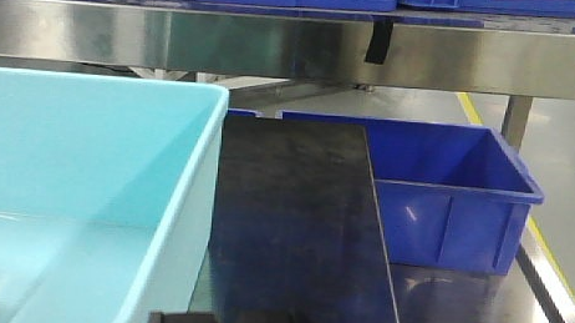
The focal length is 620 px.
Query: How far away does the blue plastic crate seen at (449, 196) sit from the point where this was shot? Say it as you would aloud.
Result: one hundred eight centimetres
